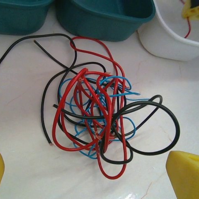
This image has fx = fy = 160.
Move the jaws to point at the white bin @ [164, 45]: how far each way, in millimetres? right: 144 millimeters, up: 34 millimeters
How much approach distance remains between the fingertips and the teal bins @ [106, 19], in millimetres? ~188 millimeters
In the gripper's own coordinates, how far up or down is the teal bins @ [106, 19] from its approach axis, in millimetres? up: 75 millimeters
Is the teal bins @ [106, 19] further left than the gripper is? Write 1 for yes and 0 for no. 0
If we only count the gripper's forward direction, how far is the white bin @ [164, 45] from the fingertips, in millimetres? ~232 millimeters
